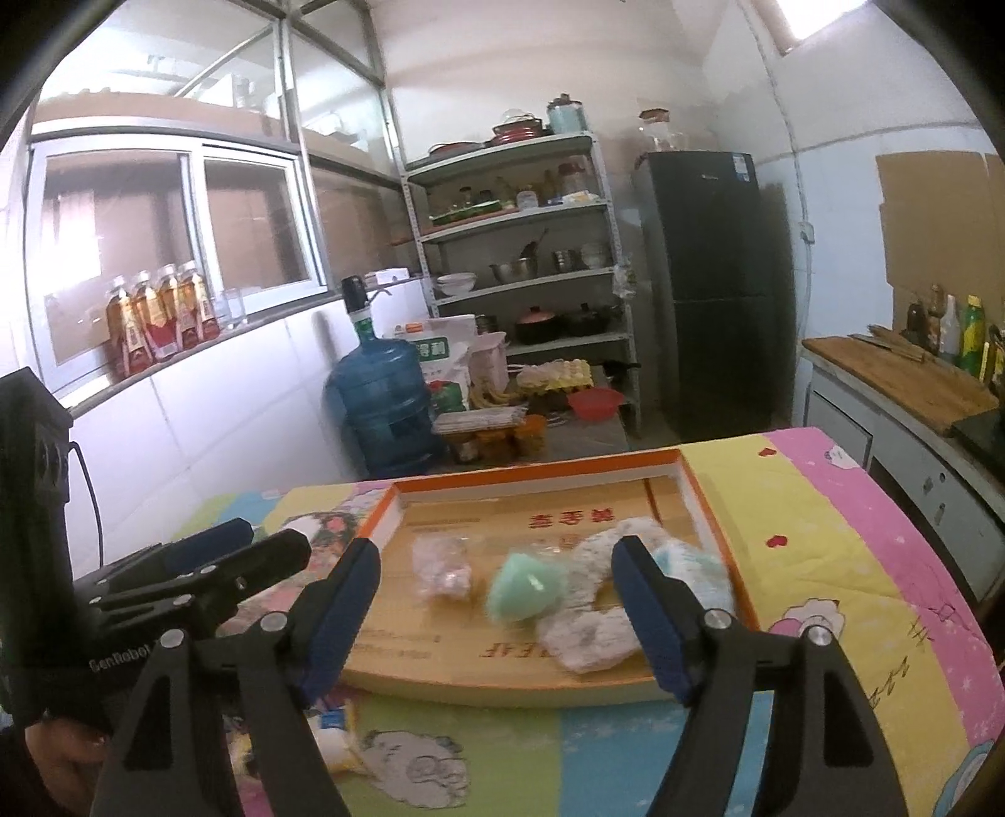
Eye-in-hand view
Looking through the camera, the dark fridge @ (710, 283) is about 148.4 centimeters away.
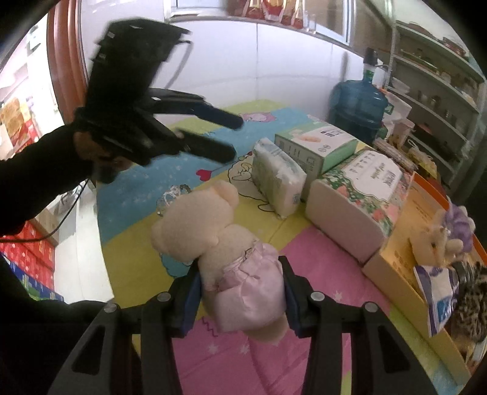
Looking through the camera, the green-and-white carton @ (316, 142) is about 17.2 centimeters away.
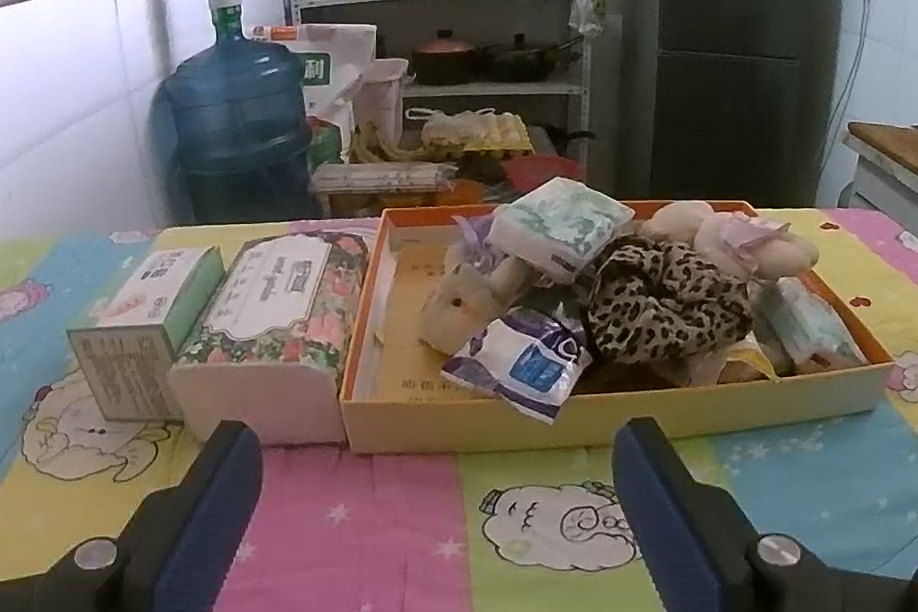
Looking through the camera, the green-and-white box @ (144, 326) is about 28.4 centimeters away.
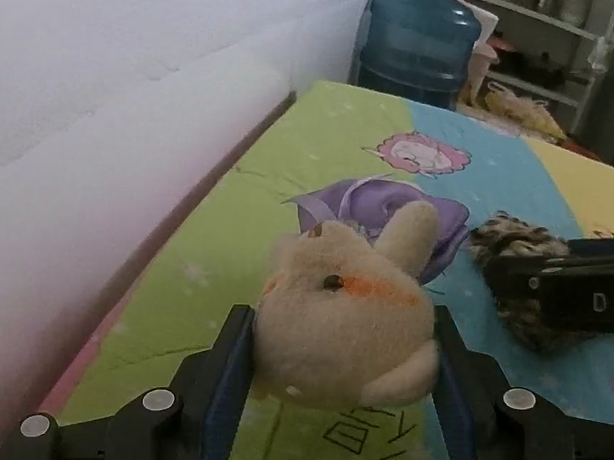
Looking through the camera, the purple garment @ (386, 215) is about 13.8 centimeters away.
